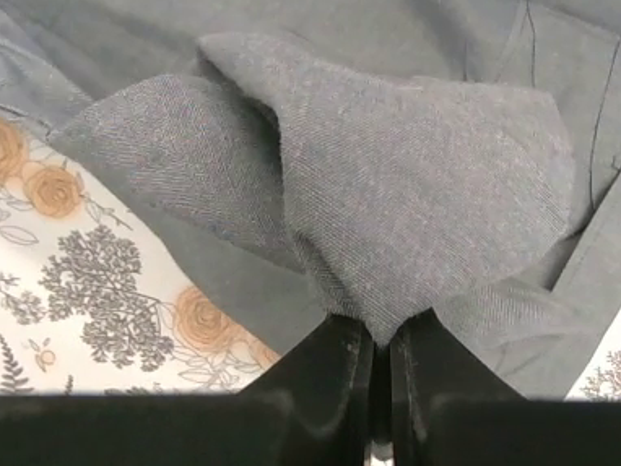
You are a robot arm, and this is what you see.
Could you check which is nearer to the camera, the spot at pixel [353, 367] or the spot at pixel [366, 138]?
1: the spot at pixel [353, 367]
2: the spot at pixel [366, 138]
1
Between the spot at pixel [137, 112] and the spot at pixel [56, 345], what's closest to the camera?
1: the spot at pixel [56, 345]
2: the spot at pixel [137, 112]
2
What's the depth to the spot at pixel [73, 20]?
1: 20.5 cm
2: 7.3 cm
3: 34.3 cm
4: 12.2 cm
3
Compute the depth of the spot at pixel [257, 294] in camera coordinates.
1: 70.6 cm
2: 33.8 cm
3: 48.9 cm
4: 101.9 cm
2
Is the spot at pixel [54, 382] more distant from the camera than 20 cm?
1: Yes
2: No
1
